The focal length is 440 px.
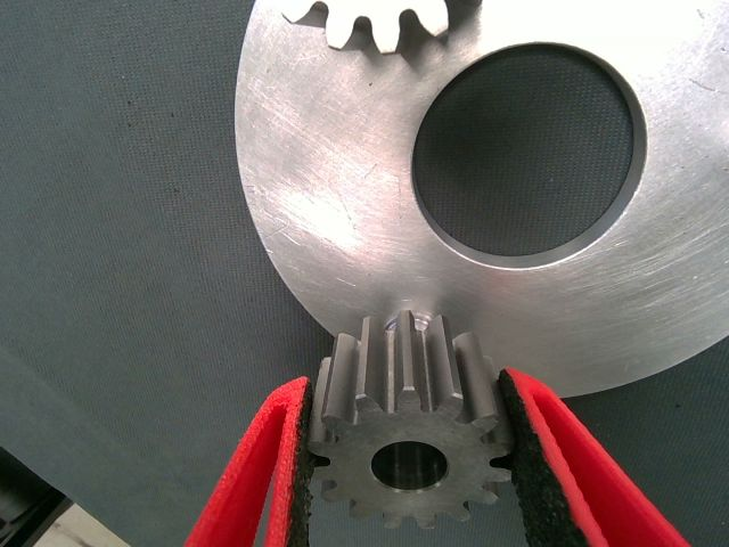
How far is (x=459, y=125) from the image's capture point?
105mm

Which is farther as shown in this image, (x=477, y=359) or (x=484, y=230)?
(x=484, y=230)

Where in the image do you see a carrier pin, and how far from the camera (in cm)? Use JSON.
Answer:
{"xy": [407, 321], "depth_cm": 9.6}

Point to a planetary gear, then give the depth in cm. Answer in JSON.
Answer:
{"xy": [404, 455], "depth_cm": 9.5}

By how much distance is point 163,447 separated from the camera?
171 mm

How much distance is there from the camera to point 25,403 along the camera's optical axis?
172 millimetres

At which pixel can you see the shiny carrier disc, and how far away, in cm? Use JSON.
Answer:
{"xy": [330, 218], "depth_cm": 11.4}

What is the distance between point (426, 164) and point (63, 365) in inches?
5.89

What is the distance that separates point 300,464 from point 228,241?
75 millimetres

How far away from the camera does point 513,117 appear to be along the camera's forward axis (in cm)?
10.3

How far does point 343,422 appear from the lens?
8.1 cm

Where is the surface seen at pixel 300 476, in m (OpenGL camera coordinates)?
(-0.011, -0.033, -0.074)

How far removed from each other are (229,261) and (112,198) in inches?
1.53

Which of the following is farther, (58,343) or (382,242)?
(58,343)

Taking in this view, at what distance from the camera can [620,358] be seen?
0.120 m

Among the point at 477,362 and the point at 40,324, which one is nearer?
the point at 477,362

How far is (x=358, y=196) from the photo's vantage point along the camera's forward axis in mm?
111

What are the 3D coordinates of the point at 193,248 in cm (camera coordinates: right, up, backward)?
(-5.2, 1.0, -13.2)

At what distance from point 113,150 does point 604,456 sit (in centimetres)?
13.7

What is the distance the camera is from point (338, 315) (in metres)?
0.128
